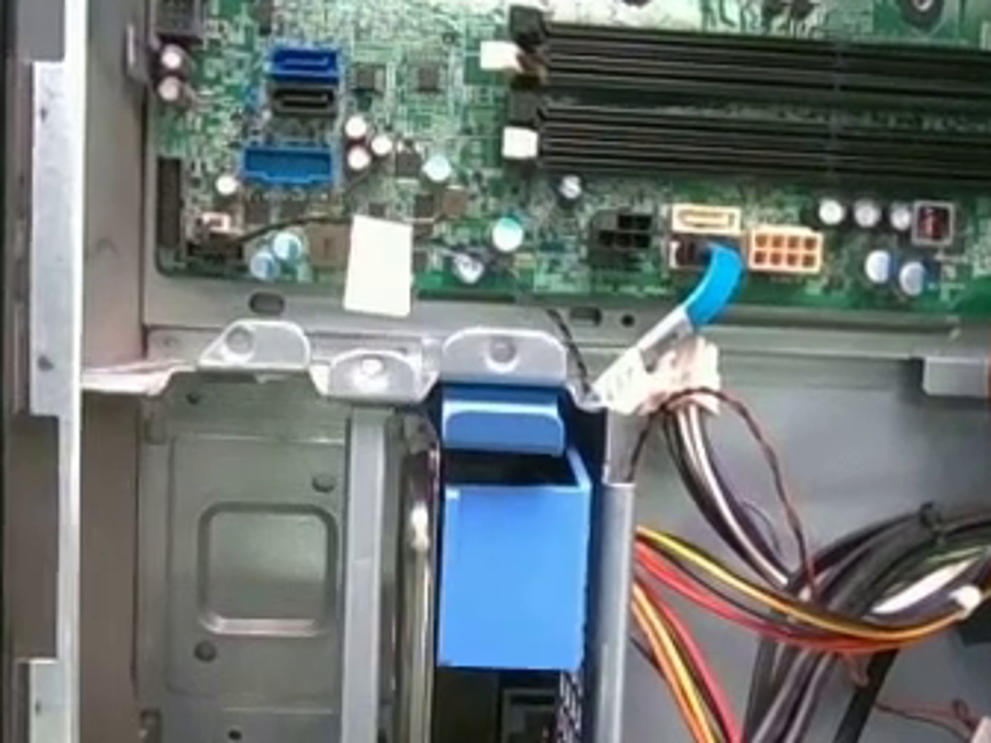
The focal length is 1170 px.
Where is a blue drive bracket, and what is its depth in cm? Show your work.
Pixel: (520, 490)
Endpoints: (513, 670), (517, 387)
Apparent span = √((517 - 513)² + (670 - 387)²) = 283 px
Actual span ≈ 4.1 cm
Distance from the camera = focal length × actual span / apparent span = 1170 × 4.1 / 283 = 17.0 cm
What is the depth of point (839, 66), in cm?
29.9
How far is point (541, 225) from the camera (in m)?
0.301
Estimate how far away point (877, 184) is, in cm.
30.2
